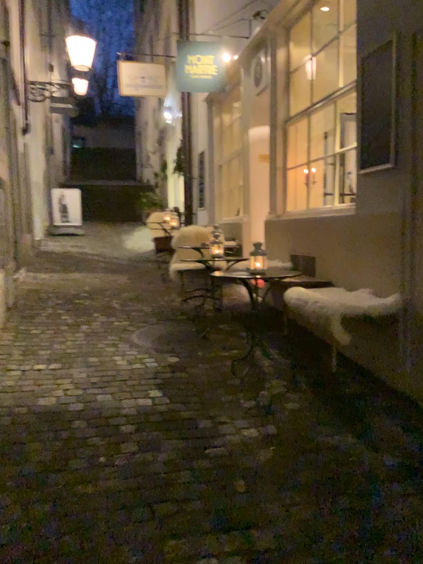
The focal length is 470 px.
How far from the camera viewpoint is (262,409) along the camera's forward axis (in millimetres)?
2811

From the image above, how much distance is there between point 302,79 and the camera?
4648 mm

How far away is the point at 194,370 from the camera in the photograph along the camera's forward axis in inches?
135

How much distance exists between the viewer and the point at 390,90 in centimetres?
291

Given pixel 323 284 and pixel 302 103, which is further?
pixel 302 103

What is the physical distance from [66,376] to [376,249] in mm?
2258

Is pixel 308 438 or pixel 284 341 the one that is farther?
pixel 284 341

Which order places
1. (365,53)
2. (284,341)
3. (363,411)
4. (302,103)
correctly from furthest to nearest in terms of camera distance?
(302,103)
(284,341)
(365,53)
(363,411)

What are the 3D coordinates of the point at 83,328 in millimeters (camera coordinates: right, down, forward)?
(-1147, 474, 4242)

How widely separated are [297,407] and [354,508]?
899mm

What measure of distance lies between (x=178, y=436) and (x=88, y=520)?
29.1 inches

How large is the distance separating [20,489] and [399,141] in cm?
275

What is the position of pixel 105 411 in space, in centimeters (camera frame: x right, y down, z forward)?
(-60, 78, 270)

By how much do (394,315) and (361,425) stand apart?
0.73m

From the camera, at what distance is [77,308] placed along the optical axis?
484 cm

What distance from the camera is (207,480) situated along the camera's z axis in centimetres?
213

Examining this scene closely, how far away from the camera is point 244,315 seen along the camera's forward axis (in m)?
4.75

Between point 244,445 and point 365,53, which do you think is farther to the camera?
point 365,53

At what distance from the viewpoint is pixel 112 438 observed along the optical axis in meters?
2.42

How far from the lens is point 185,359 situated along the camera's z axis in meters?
3.63

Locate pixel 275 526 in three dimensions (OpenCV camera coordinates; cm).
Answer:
(26, 99, 186)

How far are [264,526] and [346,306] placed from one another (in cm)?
151

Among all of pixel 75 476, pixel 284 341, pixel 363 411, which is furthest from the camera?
pixel 284 341
